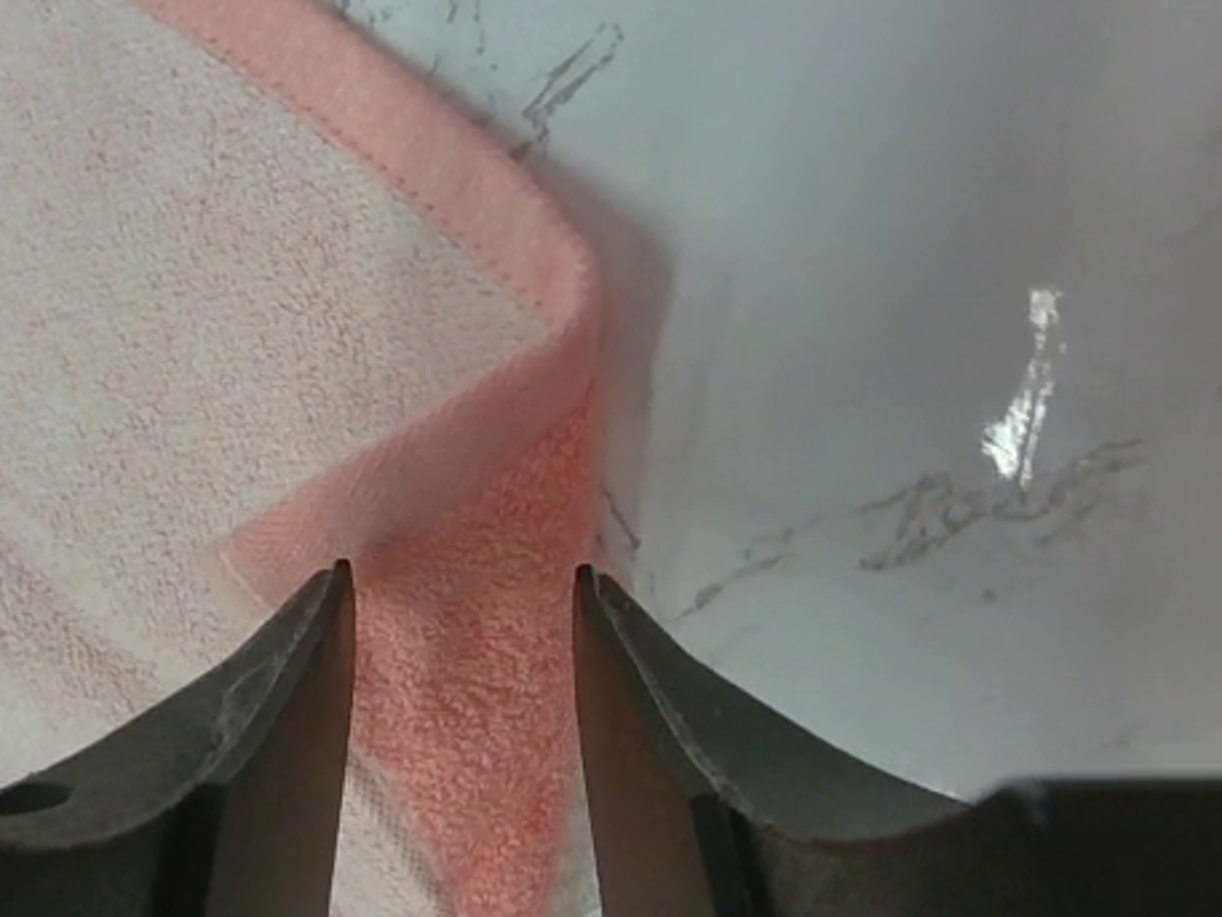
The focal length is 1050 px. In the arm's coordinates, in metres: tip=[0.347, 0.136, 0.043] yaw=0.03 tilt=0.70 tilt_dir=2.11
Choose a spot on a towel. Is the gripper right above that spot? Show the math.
Towel: pixel (148, 308)
Going straight down, the gripper lands at: (529, 531)
Gap right in the picture: about -0.076 m
Gap up in the picture: about 0.034 m
Picture right, in the arm's axes = (cos(yaw), sin(yaw)) = (cos(0.03), sin(0.03)) = (1.000, 0.030)
Picture up, in the arm's axes = (-sin(yaw), cos(yaw)) = (-0.030, 1.000)
Move = gap right * picture right + gap up * picture up = -0.076 * (1.000, 0.030) + 0.034 * (-0.030, 1.000) = (-0.077, 0.032) m
New position = tip + move = (0.347, 0.136) + (-0.077, 0.032) = (0.270, 0.168) m
Distance to move = sqrt((-0.077)^2 + 0.032^2) = 0.083 m
Lined up (within 0.02 m)? 0.083 >= 0.02, so no
